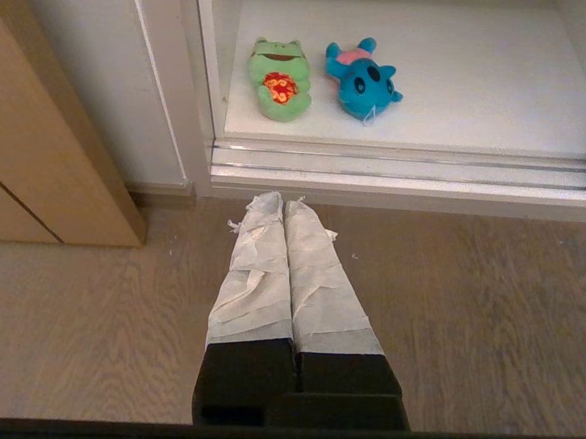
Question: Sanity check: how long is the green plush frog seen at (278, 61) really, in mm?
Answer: 160 mm.

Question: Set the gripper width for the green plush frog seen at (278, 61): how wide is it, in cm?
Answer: 11.4 cm.

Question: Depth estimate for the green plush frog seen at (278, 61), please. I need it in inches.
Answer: 30.3 in.

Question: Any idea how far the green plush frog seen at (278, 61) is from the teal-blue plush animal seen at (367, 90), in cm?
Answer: 18.0 cm.

